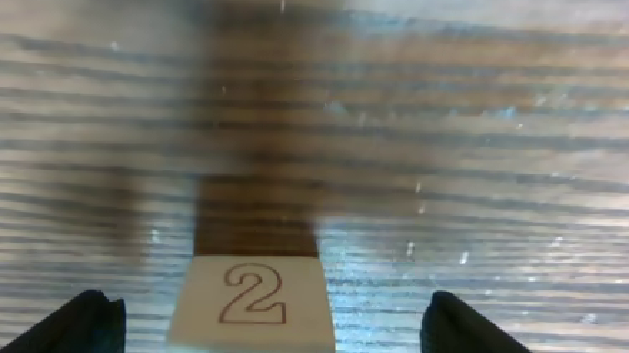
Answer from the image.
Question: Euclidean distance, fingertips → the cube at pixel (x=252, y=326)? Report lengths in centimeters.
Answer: 1.0 cm

